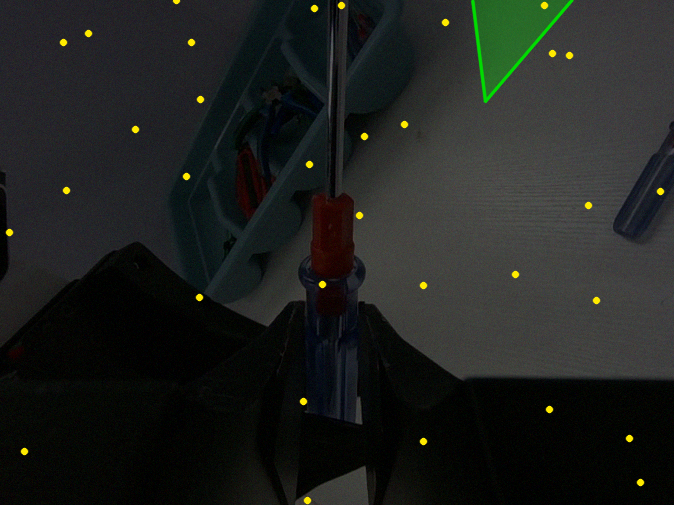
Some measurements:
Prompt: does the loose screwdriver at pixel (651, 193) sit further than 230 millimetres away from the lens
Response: yes

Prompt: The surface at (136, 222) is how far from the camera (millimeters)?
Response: 759

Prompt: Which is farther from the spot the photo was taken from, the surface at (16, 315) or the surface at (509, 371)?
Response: surface at (509, 371)

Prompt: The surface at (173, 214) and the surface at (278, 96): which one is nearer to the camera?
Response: surface at (278, 96)

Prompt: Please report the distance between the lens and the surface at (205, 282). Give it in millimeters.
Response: 687

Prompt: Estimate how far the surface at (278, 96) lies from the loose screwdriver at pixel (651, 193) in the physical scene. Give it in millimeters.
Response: 441

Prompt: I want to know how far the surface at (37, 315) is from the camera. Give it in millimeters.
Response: 156

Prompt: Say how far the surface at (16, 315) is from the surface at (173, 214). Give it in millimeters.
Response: 637

